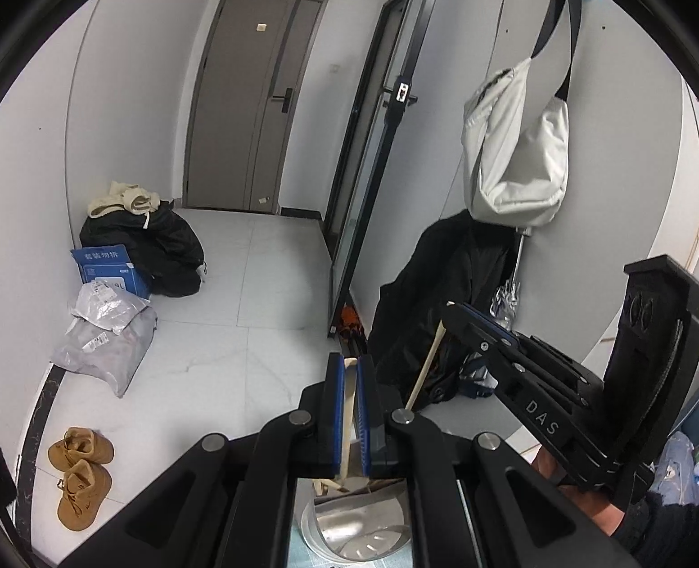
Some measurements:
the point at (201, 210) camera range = 207.0 cm.
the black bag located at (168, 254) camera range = 98.1 cm.
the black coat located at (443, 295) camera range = 44.7 cm.
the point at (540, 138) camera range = 32.9 cm.
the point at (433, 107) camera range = 74.0 cm.
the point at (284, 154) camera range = 206.1 cm.
